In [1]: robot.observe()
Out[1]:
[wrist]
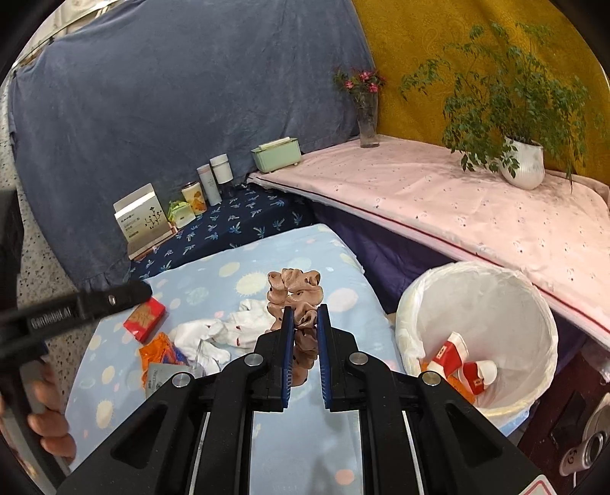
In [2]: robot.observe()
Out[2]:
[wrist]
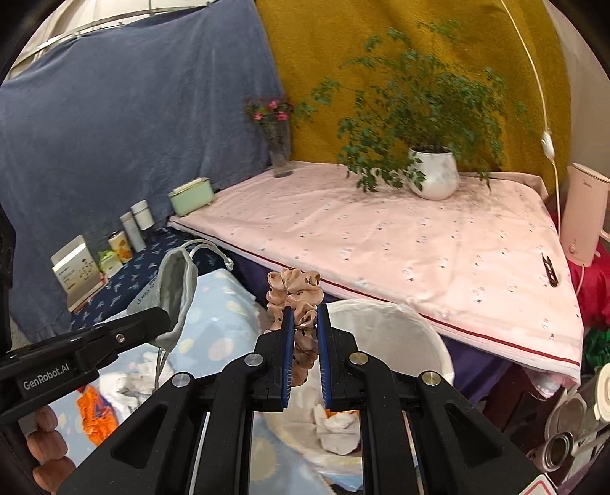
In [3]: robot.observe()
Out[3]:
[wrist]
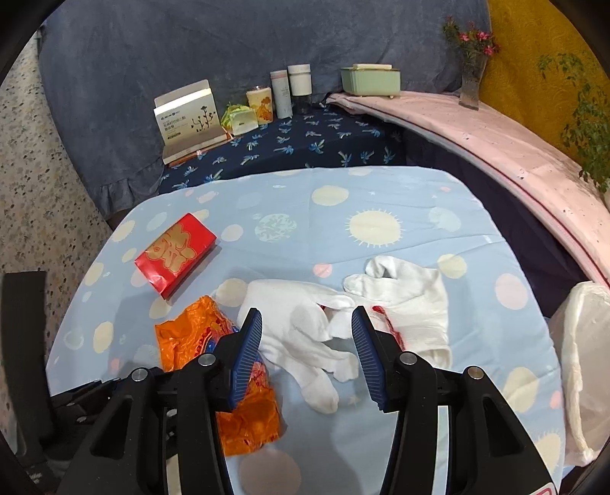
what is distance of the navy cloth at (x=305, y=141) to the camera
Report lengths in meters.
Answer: 0.569 meters
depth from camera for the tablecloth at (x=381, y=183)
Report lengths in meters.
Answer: 0.331 meters
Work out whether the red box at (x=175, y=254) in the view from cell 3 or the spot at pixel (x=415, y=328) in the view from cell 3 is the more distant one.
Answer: the red box at (x=175, y=254) in the view from cell 3
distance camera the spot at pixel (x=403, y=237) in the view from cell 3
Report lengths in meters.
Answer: 0.252 meters
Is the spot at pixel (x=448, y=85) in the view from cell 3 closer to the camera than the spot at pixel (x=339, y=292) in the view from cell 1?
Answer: no
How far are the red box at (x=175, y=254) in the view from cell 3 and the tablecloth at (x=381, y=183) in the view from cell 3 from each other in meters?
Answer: 0.294 meters
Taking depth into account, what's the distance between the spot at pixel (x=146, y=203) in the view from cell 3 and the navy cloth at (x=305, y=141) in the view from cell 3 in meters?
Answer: 0.420 meters
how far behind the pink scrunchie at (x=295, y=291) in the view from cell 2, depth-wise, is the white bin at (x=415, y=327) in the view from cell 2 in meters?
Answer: 0.177 meters
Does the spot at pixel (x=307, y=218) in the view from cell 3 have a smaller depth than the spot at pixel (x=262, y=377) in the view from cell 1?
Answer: no
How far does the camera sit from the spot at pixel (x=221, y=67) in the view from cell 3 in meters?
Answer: 0.579 meters
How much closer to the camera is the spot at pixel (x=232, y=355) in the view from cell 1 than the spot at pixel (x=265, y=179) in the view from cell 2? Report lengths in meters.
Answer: 0.850 meters
